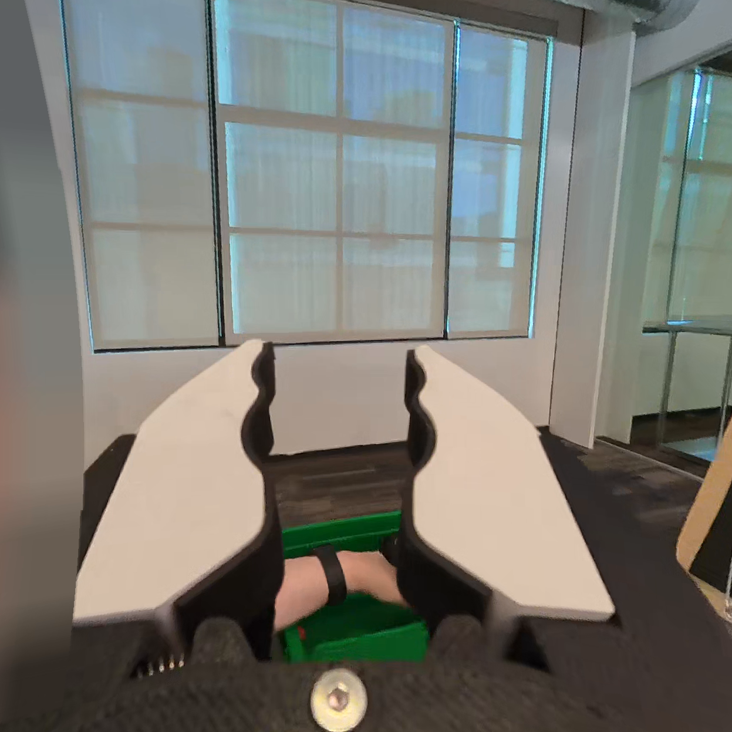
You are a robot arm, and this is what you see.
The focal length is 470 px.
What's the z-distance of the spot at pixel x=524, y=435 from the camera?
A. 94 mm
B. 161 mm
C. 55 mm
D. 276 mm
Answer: A
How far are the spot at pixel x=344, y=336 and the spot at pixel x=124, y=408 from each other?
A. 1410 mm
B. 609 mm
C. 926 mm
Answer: A
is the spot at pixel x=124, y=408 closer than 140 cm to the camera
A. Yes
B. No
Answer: B
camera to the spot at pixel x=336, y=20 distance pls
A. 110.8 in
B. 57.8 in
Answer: A
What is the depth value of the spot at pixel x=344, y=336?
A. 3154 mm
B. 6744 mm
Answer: A
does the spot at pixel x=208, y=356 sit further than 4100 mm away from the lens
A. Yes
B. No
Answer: B
